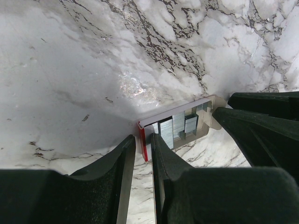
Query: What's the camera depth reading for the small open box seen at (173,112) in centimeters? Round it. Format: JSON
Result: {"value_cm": 15}
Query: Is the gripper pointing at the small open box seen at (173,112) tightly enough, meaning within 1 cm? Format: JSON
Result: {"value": false}
